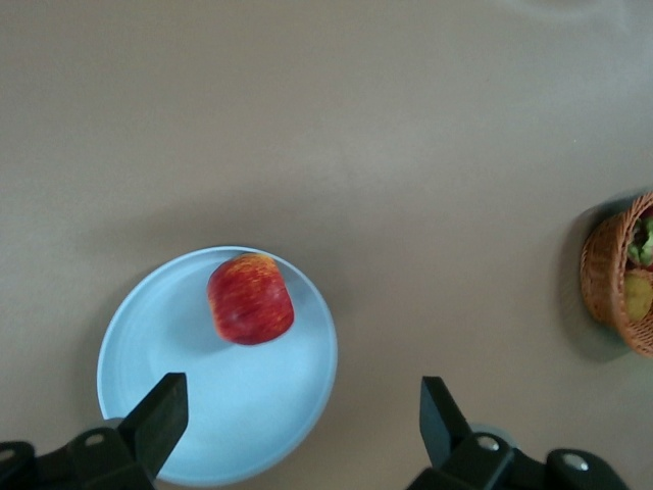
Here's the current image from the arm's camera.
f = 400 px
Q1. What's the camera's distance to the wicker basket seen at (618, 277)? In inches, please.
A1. 20.4 in.

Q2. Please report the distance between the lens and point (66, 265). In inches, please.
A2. 11.9 in.

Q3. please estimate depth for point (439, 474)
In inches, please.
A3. 3.4 in.

